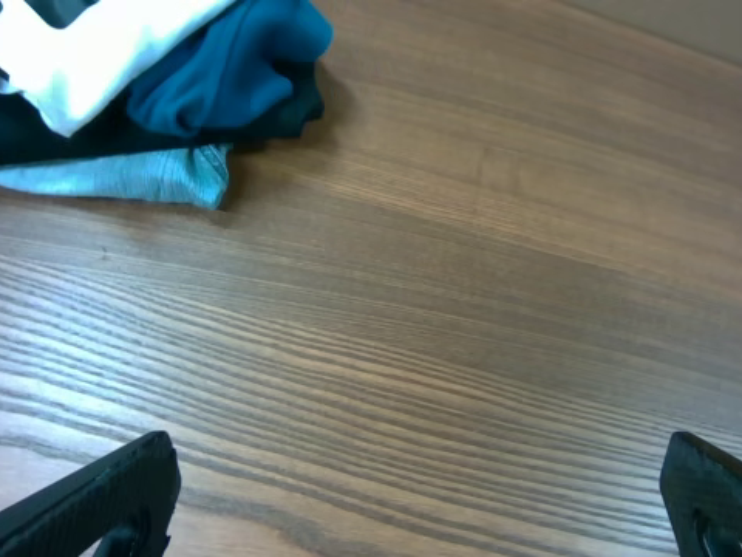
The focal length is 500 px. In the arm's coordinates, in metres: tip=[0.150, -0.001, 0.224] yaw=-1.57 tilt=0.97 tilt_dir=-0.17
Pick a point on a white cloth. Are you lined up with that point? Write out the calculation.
White cloth: pixel (71, 64)
Where the gripper would land, going straight down: (326, 518)
Offset right in the picture ≈ -0.172 m
Offset up in the picture ≈ 0.221 m
Picture right, in the arm's axes = (cos(yaw), sin(yaw)) = (cos(-1.57), sin(-1.57)) = (0.001, -1.000)
Picture up, in the arm's axes = (-sin(yaw), cos(yaw)) = (1.000, 0.001)
Move = offset right * picture right + offset up * picture up = -0.172 * (0.001, -1.000) + 0.221 * (1.000, 0.001) = (0.221, 0.172) m
Goal = tip + move = (0.150, -0.001) + (0.221, 0.172) = (0.371, 0.171) m
Length of the move = sqrt(0.221^2 + 0.172^2) = 0.280 m
Lined up (within 0.02 m)? 0.280 >= 0.02, so no
